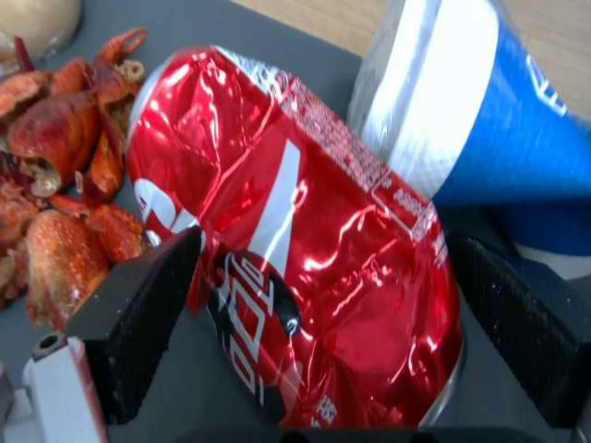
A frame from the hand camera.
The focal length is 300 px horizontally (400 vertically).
measured depth of the crushed red can located at x=295, y=246 (inches):
4
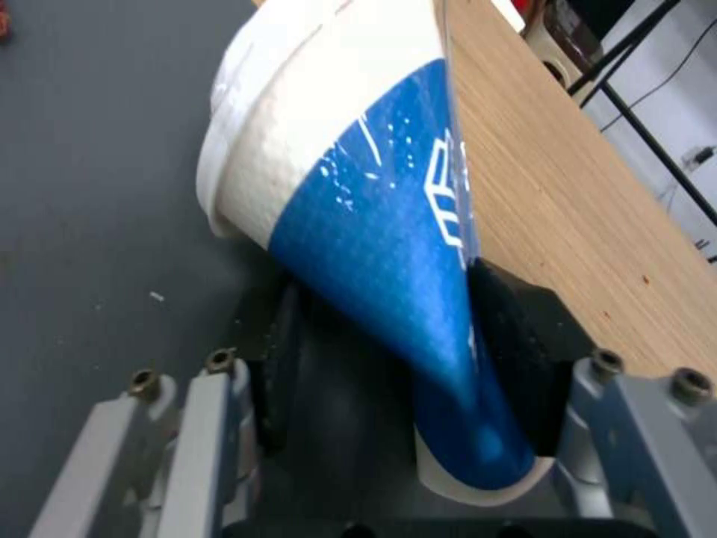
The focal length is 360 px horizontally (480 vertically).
measured depth of the blue-and-white cup located at x=373, y=223 (inches):
4
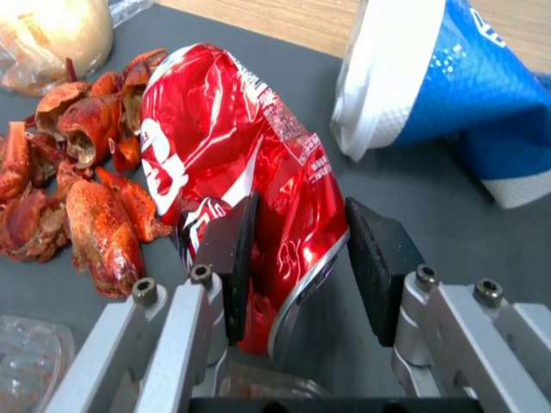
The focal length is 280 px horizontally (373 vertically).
measured depth of the blue cup located at x=453, y=80 (inches):
4
